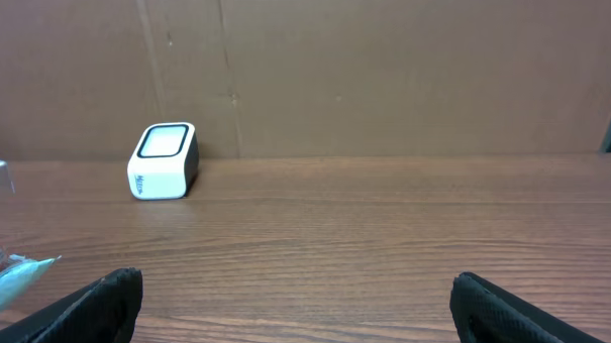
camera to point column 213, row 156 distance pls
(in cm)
66 cm
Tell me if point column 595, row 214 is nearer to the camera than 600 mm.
yes
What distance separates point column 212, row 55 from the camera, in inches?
23 in
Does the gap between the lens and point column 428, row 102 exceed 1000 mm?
no
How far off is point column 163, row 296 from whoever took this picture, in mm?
334 mm
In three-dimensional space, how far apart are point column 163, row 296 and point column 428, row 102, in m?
0.51 m
